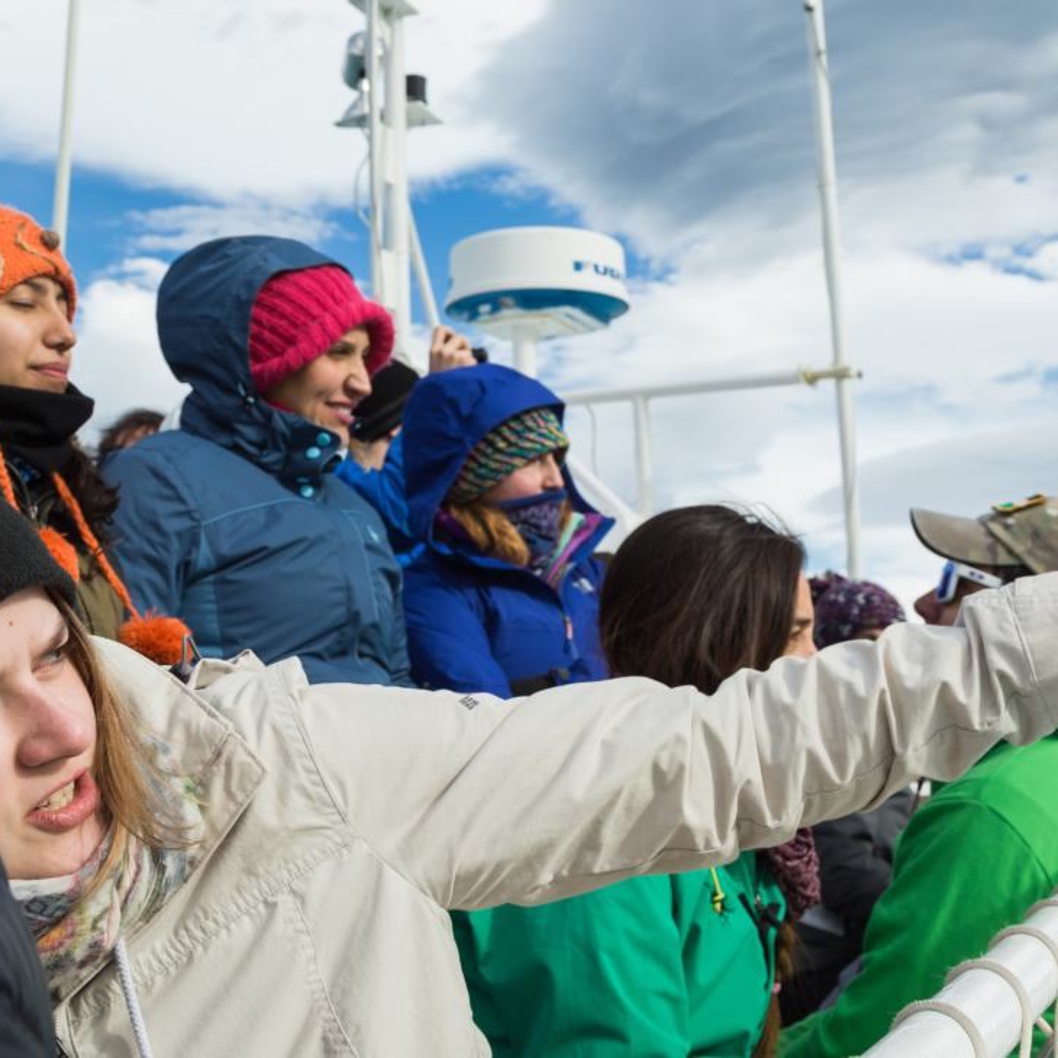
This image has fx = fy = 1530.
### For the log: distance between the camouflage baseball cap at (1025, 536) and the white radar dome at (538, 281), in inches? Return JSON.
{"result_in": 115.9}

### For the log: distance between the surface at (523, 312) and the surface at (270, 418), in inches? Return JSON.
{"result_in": 113.7}

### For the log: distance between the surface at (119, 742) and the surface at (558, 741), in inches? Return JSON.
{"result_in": 11.8}

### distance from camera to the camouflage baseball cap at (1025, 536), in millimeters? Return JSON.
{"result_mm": 2005}

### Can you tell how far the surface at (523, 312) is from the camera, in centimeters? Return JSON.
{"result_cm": 486.2}

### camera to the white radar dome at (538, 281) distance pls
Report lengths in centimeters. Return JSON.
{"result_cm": 476.8}

